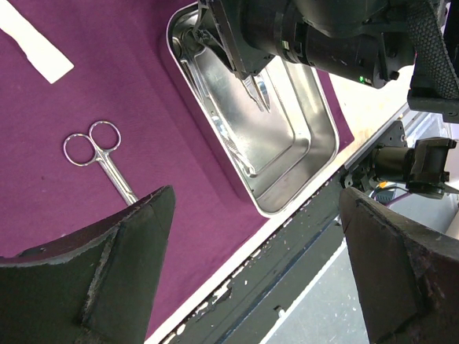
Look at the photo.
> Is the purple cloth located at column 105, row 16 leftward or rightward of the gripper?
Left.
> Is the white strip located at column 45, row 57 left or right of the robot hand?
Left.
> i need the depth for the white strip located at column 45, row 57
Around 0.244 m.
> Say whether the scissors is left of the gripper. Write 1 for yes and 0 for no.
1
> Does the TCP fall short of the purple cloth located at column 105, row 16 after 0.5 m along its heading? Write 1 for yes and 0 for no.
0
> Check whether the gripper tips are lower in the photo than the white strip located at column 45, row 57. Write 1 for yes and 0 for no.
1.
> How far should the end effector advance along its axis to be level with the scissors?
Around 0.097 m.
